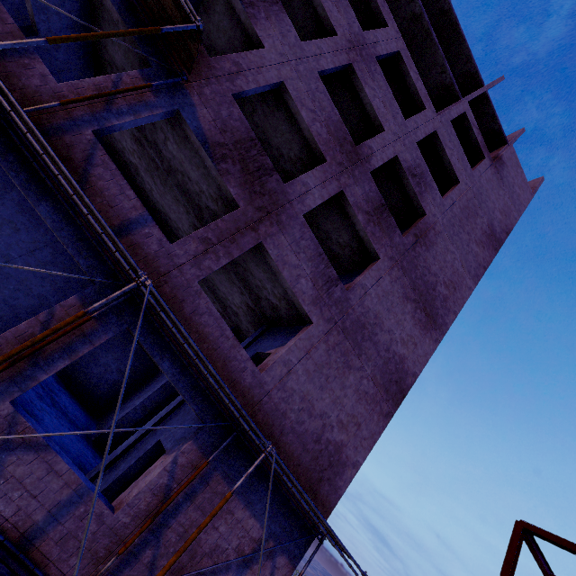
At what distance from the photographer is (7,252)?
11.4 m

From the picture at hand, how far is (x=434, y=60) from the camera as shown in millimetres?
16375

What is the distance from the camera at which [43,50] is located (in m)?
8.89

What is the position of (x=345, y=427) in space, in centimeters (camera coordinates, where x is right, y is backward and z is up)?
(176, -886, -428)

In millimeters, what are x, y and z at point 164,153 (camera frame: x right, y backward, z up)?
(-4441, -10336, 4829)

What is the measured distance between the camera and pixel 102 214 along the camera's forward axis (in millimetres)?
6246

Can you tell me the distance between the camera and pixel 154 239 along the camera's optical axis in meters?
6.73

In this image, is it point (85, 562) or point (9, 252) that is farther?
point (9, 252)

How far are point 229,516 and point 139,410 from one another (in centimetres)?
801

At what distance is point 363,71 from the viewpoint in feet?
38.8

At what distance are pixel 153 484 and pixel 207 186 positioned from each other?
8.27 metres

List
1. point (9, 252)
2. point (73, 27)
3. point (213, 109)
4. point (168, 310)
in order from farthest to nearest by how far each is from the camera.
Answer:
point (9, 252) > point (73, 27) > point (213, 109) > point (168, 310)

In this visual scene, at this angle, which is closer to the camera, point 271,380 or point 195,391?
point 195,391

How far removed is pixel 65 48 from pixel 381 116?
11378mm

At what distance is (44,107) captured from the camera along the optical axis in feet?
18.9

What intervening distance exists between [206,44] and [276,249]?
31.3ft

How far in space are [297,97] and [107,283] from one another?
27.5 ft

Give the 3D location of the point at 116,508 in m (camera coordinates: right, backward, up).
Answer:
(-3.46, -5.81, -4.44)

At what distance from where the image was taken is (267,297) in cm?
1101

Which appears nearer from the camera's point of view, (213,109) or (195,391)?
(195,391)

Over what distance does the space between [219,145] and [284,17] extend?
19.7 feet

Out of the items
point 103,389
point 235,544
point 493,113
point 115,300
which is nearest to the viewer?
point 115,300

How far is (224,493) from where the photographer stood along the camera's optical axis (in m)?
6.77
